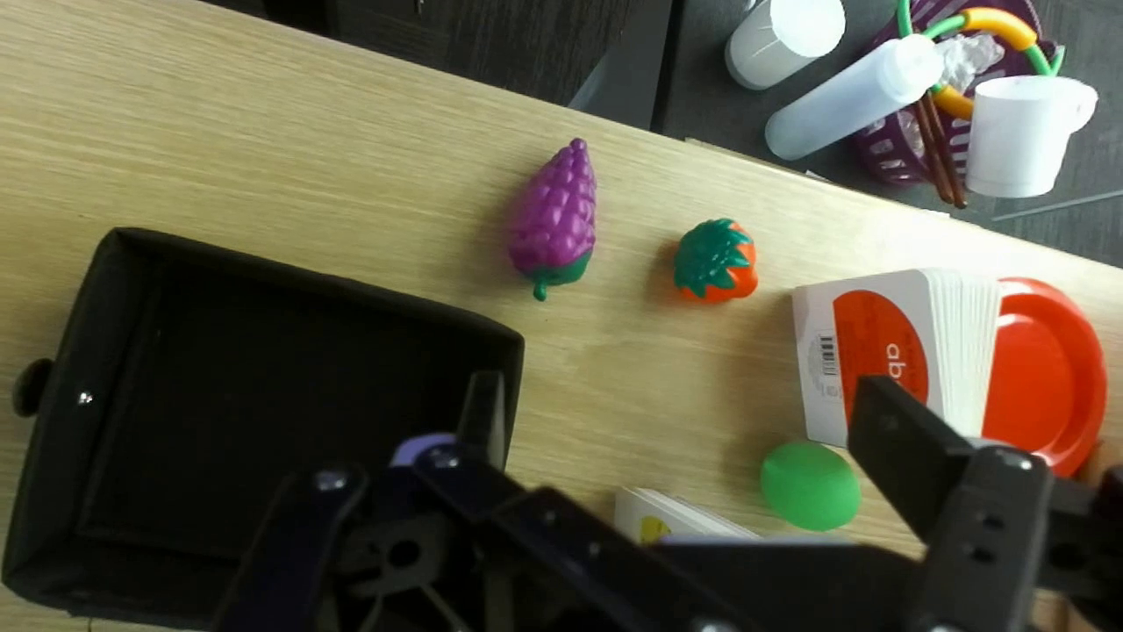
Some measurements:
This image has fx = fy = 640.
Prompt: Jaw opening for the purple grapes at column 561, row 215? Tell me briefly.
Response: Close to 4.1 centimeters.

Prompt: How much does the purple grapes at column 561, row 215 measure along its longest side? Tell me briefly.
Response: Approximately 6.8 centimeters.

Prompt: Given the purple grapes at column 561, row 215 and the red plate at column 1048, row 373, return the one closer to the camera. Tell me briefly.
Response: Looks like the purple grapes.

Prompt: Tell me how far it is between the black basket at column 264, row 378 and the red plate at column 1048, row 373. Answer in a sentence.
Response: The distance is about 49.0 centimeters.

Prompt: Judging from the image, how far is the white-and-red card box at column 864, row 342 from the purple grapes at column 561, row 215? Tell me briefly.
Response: Somewhere around 17.1 centimeters.

